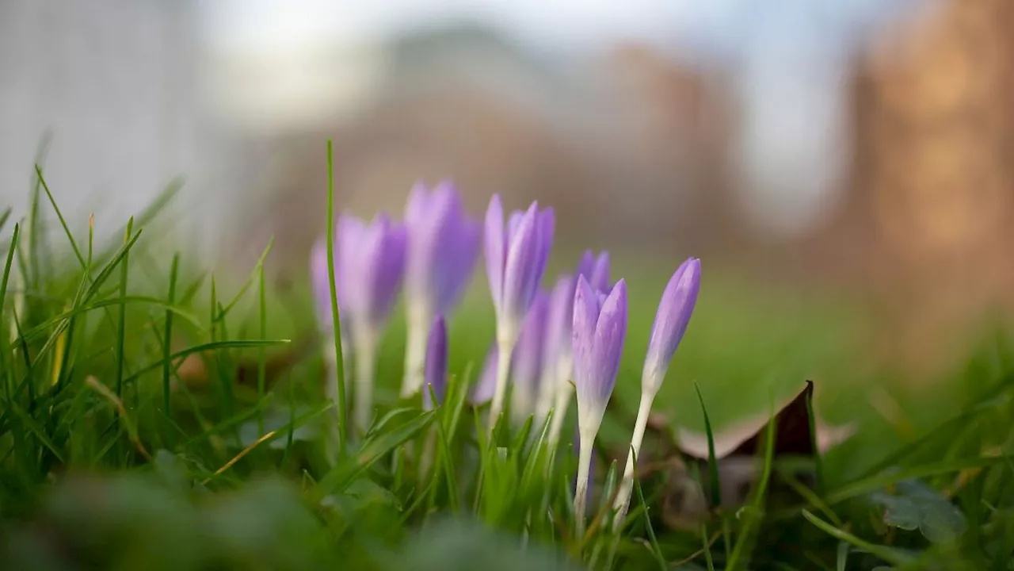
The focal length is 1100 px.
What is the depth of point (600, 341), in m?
0.363
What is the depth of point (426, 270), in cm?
44.9
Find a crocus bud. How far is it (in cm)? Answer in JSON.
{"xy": [596, 369], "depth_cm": 36.7}
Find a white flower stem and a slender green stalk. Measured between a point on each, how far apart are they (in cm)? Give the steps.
White flower stem: at (632, 459), depth: about 35.7 cm
Slender green stalk: at (333, 292), depth: about 37.0 cm
Difference across the image: about 11.3 cm
Depth difference = 37.0 - 35.7 = 1.3 cm
Distance = sqrt(difference across the image^2 + depth difference^2) = sqrt(11.3^2 + 1.3^2) = 11.4 cm
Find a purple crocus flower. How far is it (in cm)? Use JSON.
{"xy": [660, 362], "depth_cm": 36.8}
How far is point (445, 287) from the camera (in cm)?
45.4
